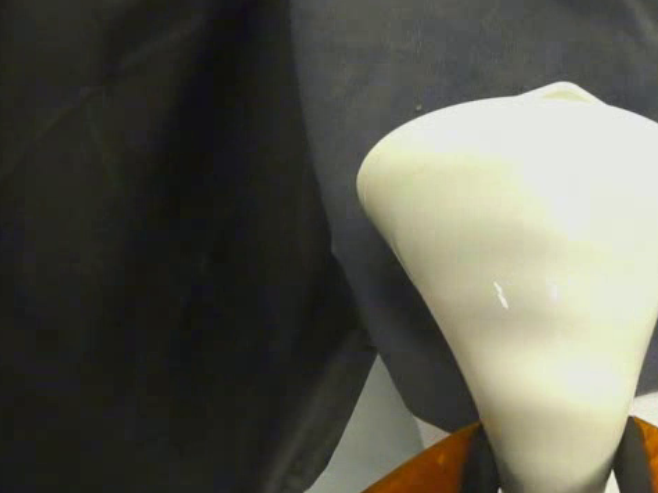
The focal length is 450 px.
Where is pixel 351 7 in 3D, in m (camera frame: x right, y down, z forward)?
(-0.002, -0.086, 0.130)

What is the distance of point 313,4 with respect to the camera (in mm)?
135

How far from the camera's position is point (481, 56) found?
119mm

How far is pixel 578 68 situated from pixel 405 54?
0.176 feet

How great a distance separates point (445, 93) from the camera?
132 millimetres

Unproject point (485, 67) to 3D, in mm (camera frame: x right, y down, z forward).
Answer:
(42, -62, 121)

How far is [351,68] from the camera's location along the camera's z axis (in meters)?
0.143

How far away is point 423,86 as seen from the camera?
0.134 metres

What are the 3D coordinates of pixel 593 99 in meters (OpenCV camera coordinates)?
(0.071, -0.050, 0.108)

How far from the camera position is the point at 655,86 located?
0.096m

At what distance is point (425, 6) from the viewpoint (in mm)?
118

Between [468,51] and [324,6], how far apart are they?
53 mm

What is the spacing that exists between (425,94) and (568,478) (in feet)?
0.448

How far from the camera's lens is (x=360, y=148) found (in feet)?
0.522

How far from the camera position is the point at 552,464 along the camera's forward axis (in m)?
0.096
